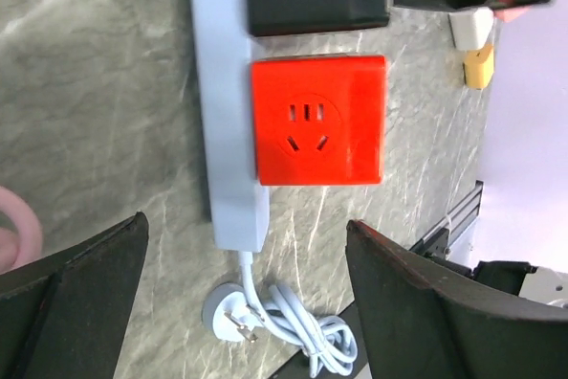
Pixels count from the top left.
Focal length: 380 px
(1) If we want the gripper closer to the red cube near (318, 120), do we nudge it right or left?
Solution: Right
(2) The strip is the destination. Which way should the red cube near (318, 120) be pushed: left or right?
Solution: Left
